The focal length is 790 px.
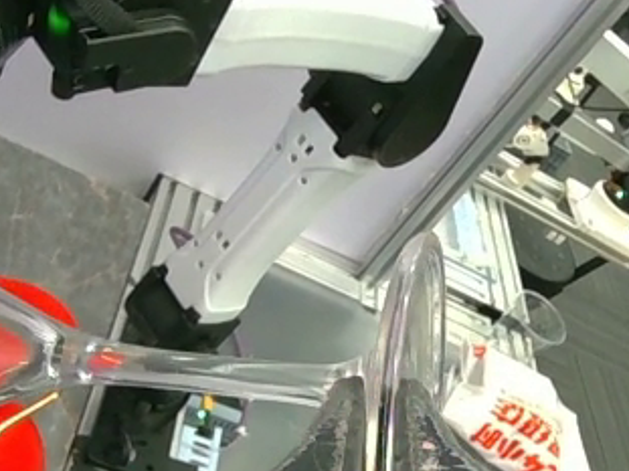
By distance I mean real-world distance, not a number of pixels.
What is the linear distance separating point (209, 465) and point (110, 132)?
0.424 metres

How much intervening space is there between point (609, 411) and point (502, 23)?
2045 mm

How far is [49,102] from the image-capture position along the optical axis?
916mm

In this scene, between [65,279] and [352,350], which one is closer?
[65,279]

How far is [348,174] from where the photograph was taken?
23.04 inches

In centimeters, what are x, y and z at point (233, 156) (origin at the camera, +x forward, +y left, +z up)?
(97.8, 9.6, 9.4)

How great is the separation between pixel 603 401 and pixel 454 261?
166.0cm

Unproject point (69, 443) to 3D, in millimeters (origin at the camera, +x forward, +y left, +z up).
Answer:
(683, 207, -178)

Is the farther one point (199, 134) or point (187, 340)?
point (199, 134)

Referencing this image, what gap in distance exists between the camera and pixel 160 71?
1.171 ft

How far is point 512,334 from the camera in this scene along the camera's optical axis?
3.753 feet

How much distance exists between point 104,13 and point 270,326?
2.019 feet

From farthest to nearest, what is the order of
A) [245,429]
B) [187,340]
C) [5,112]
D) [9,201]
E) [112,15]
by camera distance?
1. [5,112]
2. [9,201]
3. [245,429]
4. [187,340]
5. [112,15]

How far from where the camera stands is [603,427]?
245.8 cm

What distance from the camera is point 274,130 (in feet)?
3.124

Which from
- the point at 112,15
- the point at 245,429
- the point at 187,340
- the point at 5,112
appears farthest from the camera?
the point at 5,112

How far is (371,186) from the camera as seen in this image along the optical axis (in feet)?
3.222

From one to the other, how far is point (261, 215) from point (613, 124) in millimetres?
625

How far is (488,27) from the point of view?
33.18 inches

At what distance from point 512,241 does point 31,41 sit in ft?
3.064

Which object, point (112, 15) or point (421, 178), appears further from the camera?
point (421, 178)

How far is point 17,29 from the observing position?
33.1 cm

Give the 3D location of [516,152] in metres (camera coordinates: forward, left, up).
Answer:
(1.457, -0.379, 0.154)
